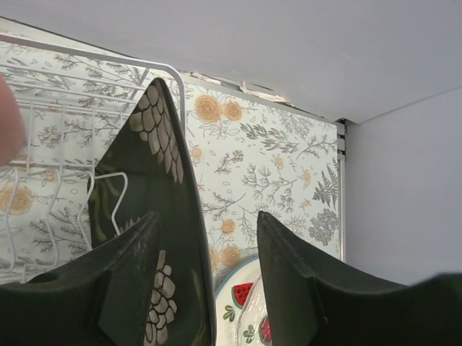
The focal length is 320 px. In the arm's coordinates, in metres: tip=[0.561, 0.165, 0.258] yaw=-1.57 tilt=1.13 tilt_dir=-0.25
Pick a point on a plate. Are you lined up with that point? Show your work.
Plate: at (244, 340)
Going straight down, the gripper lands at: (111, 232)
Offset right in the picture ≈ 0.174 m
Offset up in the picture ≈ -0.134 m
Picture right, in the arm's axes = (cos(yaw), sin(yaw)) = (cos(-1.57), sin(-1.57)) = (0.001, -1.000)
Picture up, in the arm's axes = (-sin(yaw), cos(yaw)) = (1.000, 0.001)
Move = offset right * picture right + offset up * picture up = 0.174 * (0.001, -1.000) + (-0.134) * (1.000, 0.001) = (-0.134, -0.174) m
Goal = tip + move = (0.561, 0.165) + (-0.134, -0.174) = (0.427, -0.009) m
Distance to move = sqrt((-0.134)^2 + (-0.174)^2) = 0.220 m
Lined up (within 0.02 m)? 0.220 >= 0.02, so no
